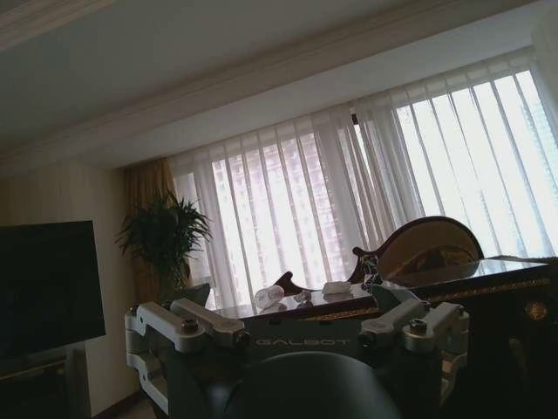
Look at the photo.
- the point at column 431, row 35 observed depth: 88.4in
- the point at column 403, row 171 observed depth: 120.2in
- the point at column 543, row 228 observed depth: 106.7in
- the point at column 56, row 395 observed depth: 89.1in
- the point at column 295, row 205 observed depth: 128.0in
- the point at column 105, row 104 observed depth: 104.9in
